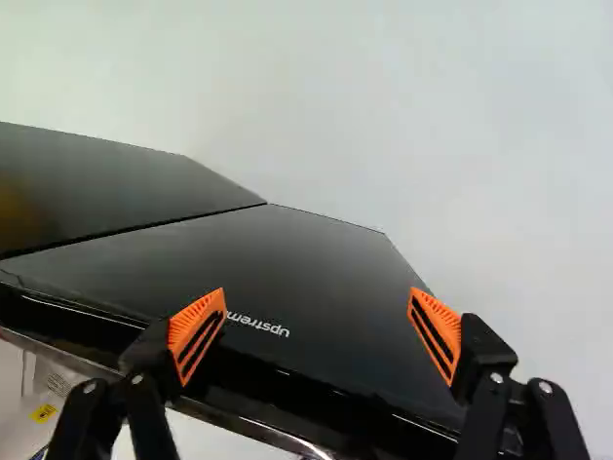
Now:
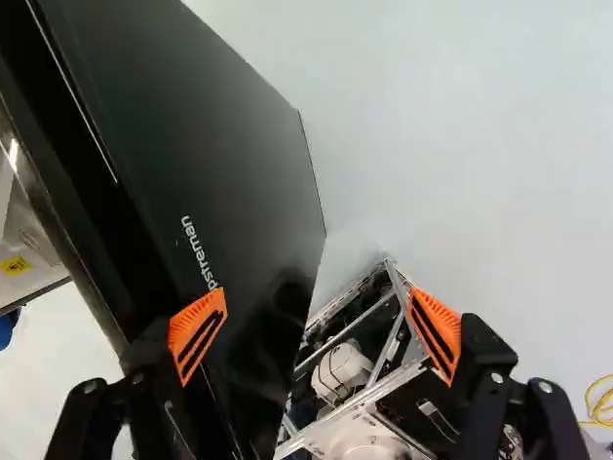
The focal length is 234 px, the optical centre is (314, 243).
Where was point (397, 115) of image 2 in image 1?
[359, 195]
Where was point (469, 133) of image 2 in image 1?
[427, 198]
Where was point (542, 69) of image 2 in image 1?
[479, 135]
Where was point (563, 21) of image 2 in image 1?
[490, 91]
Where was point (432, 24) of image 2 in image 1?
[372, 120]
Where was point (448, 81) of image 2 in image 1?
[397, 161]
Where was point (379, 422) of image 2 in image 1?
out of view
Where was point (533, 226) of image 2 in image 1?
[514, 270]
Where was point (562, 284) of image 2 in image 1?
[563, 320]
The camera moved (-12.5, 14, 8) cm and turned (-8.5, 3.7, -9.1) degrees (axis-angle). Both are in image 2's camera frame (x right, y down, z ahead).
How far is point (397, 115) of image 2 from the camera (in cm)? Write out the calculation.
Match in image 1: (359, 195)
Lens distortion: small
Corrected for the turn = (359, 195) rotated by (8.5, -3.7, 9.1) degrees = (355, 165)
Disparity in y = 165 - 115 = 50 px
Pixels from centre = 165 - 243 = -78 px
Depth = (focal length * move down - pixels from centre * move ahead) / disparity = (234 * 14 - (-78) * 8) / 50 = (3276 - (-624)) / 50 = 3900 / 50 = 78.0 cm
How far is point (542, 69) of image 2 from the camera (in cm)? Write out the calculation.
Match in image 1: (479, 135)
Lens distortion: too large to triangulate
Depth: about 68.1 cm
